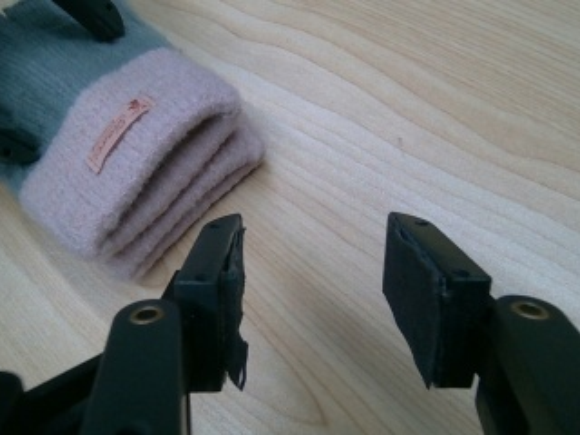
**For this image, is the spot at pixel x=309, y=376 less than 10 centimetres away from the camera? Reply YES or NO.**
NO

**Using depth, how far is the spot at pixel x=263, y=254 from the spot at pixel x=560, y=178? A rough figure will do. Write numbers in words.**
twelve centimetres

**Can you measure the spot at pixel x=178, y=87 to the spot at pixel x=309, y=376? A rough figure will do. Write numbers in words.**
eleven centimetres

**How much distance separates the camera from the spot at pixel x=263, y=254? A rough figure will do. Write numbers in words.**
fifteen centimetres

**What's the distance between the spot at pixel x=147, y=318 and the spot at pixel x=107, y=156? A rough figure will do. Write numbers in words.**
eight centimetres

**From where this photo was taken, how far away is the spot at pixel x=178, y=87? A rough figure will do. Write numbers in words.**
fourteen centimetres

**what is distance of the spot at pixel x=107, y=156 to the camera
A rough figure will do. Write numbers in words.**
thirteen centimetres

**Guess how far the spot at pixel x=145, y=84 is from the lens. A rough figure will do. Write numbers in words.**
fourteen centimetres

